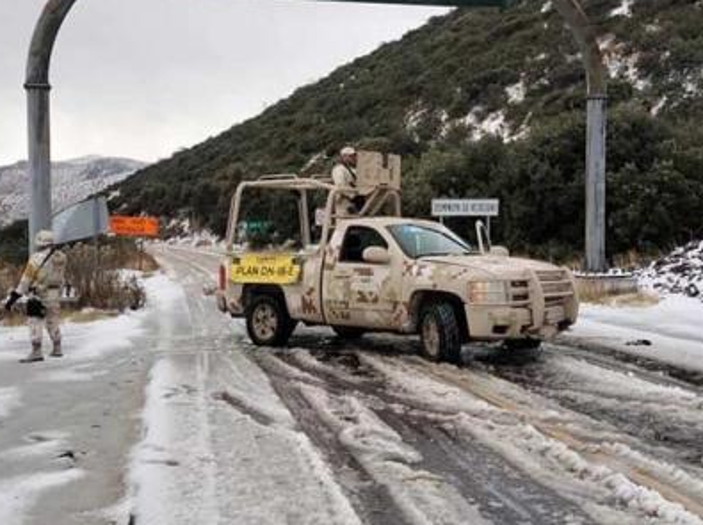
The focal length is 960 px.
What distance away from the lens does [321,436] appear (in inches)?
288

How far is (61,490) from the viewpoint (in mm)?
5983

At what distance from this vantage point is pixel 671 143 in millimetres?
20932

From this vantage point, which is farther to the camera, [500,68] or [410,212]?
[500,68]

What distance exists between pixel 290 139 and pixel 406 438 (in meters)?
47.0

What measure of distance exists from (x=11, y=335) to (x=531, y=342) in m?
7.61

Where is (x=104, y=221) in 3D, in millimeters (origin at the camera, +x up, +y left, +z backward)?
(664, 3974, -15459)

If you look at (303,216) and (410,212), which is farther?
(410,212)

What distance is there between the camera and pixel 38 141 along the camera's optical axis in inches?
570

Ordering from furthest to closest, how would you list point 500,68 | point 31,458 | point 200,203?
1. point 200,203
2. point 500,68
3. point 31,458

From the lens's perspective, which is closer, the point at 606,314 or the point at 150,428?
the point at 150,428

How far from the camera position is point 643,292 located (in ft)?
55.8

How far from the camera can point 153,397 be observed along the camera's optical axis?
9052mm

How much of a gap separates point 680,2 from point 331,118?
67.9ft

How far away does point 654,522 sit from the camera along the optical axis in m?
5.20

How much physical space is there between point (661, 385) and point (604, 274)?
317 inches

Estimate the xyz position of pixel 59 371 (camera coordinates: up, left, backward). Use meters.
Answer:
(-1.20, 3.25, -10.83)

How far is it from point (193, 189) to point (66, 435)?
5833 centimetres

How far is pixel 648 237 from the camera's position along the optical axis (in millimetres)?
20841

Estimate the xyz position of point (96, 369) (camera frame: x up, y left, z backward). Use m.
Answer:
(-1.20, 2.88, -10.98)

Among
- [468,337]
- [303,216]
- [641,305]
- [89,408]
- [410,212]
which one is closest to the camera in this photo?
[89,408]

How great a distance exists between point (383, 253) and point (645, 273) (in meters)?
9.22

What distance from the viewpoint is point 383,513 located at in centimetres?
542
